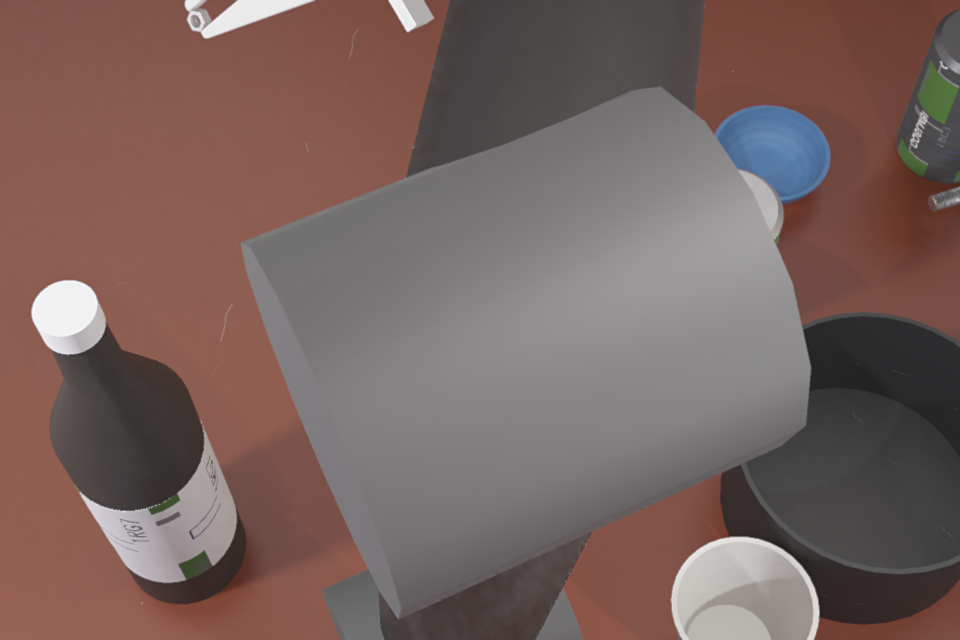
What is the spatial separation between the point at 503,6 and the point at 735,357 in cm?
11.5

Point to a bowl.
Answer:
(777, 149)

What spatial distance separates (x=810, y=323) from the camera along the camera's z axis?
92.1cm

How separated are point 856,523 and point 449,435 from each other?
706mm

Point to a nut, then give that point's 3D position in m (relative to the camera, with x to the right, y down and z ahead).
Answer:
(203, 19), at (-0.132, -0.144, 0.717)

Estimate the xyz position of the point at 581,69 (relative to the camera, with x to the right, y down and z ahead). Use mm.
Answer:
(24, -59, 355)

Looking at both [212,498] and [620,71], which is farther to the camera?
[212,498]

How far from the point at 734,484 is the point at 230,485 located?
32.5cm

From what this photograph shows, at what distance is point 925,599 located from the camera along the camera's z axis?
0.898m

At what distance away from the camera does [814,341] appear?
0.940 m

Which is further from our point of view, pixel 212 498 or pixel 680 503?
pixel 680 503

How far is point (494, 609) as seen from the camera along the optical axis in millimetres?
471

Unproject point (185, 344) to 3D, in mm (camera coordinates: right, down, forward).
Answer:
(-202, 17, 1031)

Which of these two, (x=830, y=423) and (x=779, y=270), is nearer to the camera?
(x=779, y=270)

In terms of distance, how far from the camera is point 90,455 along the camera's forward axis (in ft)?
2.515

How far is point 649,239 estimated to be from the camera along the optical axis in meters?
0.309

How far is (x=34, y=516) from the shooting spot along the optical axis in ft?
3.181

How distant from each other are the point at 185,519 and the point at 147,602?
0.412 feet

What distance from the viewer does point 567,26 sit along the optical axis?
364 mm
